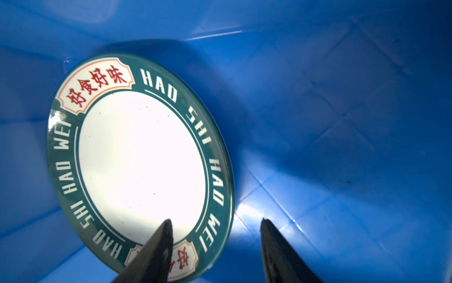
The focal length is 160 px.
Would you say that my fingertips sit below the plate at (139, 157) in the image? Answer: Yes.
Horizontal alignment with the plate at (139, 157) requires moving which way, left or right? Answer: From what I can see, left.
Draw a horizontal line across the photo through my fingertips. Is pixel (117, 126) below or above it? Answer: In the photo, pixel (117, 126) is above the fingertips.
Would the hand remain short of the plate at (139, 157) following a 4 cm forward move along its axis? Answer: yes
